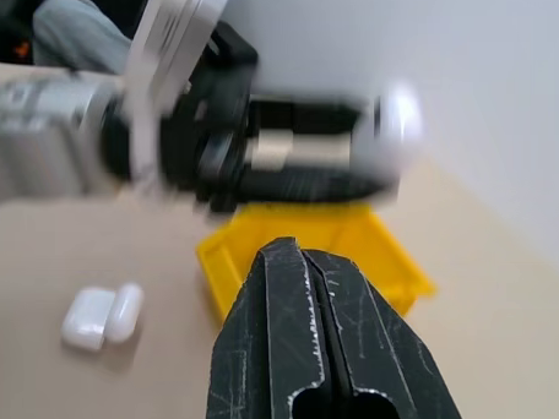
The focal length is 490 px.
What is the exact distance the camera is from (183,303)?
1.262 feet

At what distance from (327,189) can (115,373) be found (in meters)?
0.214

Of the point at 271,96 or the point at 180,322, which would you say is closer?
the point at 271,96

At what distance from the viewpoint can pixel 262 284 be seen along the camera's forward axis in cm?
7.4

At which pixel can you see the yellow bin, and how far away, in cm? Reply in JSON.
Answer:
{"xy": [351, 232], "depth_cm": 45.9}

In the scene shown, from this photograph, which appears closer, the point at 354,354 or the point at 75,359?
the point at 354,354

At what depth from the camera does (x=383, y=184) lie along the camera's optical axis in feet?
0.689

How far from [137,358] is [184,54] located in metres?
0.226

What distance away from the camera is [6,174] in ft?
0.806

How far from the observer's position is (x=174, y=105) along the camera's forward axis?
227mm

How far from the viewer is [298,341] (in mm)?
62

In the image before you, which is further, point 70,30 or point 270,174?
point 70,30

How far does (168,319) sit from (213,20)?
9.71 inches

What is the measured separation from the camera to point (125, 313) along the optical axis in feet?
1.085

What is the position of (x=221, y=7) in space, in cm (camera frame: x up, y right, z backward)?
(7.7, -2.2, -18.8)

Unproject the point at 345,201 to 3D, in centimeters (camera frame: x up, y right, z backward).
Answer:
(0.3, 2.8, -20.8)

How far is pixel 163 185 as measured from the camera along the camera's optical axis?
0.245 m

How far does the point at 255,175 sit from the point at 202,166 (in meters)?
0.033
